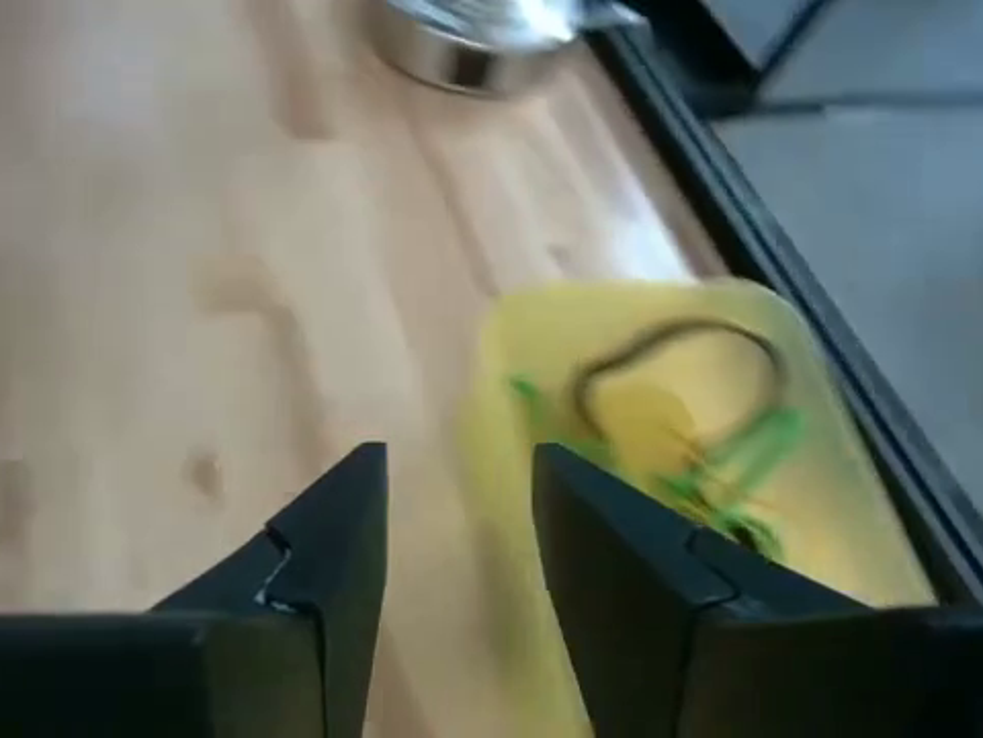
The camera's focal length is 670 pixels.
[request] How far do the fingertips need to slide left or right to match up with the black strip near (973, 572)?
[reply] 0.221 meters right
[request] how far forward must the claw go to be level with the yellow bin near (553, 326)
[reply] About 0.145 meters
[request] Measure the sideways offset of the yellow bin from the jaws.
[reply] 0.043 meters right
[request] How far forward is the black strip near (973, 572), measured from the fingertips along where the gripper points?
[reply] About 0.129 meters
[request] How big a vertical shift, in the end effector's frame, aims the gripper at the black strip near (973, 572)?
[reply] 0.119 meters down
